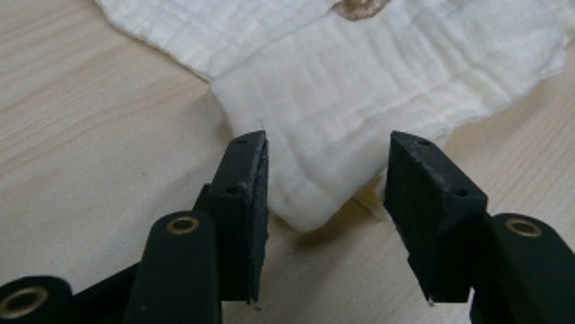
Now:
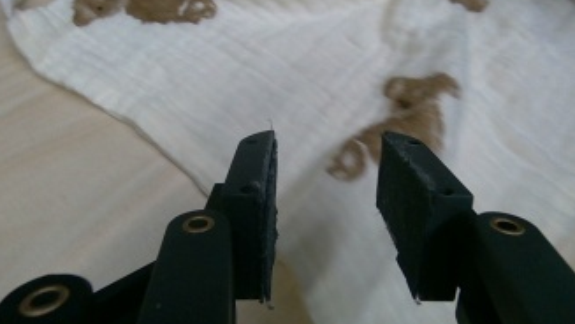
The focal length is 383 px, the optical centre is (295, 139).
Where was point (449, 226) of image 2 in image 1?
on the gripper
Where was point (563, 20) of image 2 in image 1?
out of view
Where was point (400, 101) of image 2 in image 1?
hidden
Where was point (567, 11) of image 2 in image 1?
out of view
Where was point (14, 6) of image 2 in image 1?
out of view
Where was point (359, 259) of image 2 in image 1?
hidden
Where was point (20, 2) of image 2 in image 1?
out of view
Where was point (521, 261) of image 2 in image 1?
on the gripper
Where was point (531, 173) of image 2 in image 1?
out of view
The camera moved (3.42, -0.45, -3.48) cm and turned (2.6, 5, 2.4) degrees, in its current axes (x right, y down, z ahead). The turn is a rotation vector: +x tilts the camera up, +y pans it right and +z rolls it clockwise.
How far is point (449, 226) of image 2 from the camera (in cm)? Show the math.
Match in image 1: it moves with the camera, so can't triangulate
Depth ≈ 7.5 cm
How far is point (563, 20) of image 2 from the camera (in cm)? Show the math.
Match in image 1: out of view, so can't triangulate
Depth ≈ 25.1 cm
